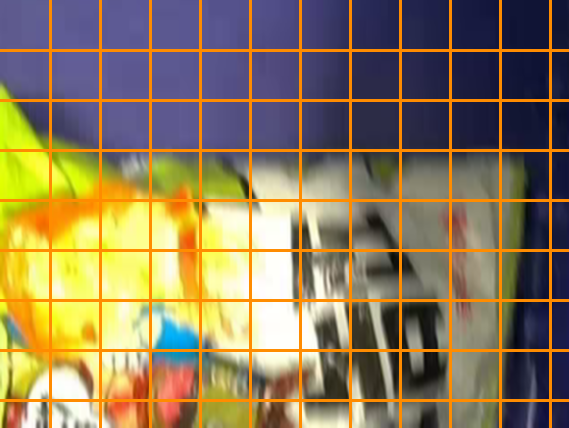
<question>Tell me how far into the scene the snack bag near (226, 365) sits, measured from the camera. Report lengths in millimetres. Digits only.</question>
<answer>248</answer>
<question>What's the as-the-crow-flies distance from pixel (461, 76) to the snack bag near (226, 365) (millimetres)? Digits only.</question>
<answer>164</answer>
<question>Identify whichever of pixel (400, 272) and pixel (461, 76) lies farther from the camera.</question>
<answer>pixel (461, 76)</answer>
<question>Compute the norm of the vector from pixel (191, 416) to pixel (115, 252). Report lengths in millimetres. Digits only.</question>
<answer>64</answer>
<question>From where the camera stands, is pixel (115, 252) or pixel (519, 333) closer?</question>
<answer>pixel (115, 252)</answer>
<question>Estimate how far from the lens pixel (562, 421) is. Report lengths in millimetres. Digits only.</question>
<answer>280</answer>
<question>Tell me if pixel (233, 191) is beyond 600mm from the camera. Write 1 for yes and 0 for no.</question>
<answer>0</answer>
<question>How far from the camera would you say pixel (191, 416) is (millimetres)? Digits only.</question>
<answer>244</answer>
